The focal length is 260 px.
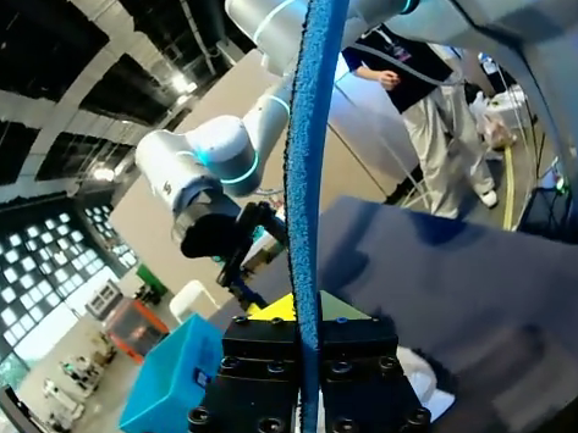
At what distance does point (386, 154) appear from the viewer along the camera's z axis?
2165 millimetres

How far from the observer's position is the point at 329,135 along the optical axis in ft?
6.901

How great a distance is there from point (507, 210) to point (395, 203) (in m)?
1.173

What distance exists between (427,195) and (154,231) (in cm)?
255.1

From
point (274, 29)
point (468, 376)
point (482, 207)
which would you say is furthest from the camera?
point (482, 207)

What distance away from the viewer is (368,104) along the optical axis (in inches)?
80.76

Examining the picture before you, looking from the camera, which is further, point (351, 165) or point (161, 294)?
point (161, 294)

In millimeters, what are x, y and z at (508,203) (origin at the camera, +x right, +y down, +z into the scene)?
(1317, -48, 1140)

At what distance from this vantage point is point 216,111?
6.702 ft

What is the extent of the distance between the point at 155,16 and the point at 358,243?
520.7 centimetres

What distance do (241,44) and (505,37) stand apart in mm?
6476

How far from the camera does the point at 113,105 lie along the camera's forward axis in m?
4.521

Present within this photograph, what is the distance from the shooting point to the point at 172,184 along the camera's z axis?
1.150 feet

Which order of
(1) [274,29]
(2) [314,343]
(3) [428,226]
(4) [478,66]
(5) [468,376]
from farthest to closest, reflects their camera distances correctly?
(4) [478,66], (3) [428,226], (1) [274,29], (5) [468,376], (2) [314,343]

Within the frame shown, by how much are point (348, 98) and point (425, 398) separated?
2.236 metres

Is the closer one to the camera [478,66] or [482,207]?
[482,207]

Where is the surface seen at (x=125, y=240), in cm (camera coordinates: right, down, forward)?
(-175.2, 29.5, 235.8)

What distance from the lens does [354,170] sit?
7.157ft

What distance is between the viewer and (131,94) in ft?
15.888

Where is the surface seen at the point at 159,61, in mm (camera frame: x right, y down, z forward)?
(-2790, -3117, 4170)

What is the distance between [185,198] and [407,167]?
7.512 ft

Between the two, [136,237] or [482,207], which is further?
[136,237]

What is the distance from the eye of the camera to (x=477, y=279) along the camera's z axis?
29.9 centimetres
